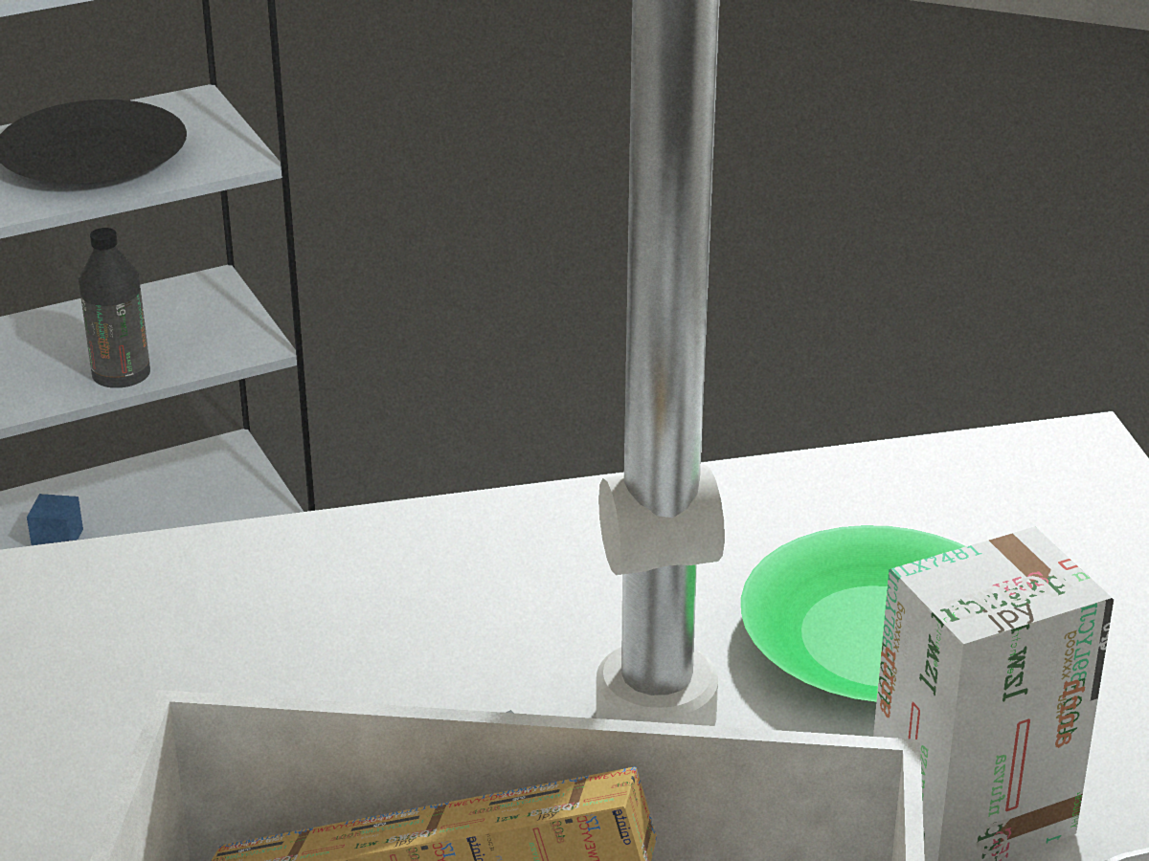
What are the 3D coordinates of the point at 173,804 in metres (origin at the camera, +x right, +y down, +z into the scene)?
(-0.203, 0.190, 1.159)

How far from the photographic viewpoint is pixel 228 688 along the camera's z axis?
4.380ft

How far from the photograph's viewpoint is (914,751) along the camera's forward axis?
110.8 centimetres

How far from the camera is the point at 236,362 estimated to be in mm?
2764

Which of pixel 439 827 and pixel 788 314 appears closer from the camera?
pixel 439 827

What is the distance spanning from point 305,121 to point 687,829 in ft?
9.581

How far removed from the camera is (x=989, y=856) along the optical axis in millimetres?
1208

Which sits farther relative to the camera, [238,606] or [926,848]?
[238,606]

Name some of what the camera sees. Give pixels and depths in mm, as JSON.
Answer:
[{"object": "box", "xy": [994, 691], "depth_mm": 1140}]

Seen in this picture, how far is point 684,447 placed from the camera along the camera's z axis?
1.185 meters

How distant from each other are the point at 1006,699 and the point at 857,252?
2.440 meters

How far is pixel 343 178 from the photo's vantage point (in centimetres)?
375.3

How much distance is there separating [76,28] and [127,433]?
1412mm

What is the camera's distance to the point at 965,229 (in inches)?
141.87

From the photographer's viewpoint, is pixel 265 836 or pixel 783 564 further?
pixel 783 564

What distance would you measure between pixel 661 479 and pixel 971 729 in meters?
0.203

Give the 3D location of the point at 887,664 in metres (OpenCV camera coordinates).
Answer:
(0.163, 0.122, 1.191)

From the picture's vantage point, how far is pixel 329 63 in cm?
413.2
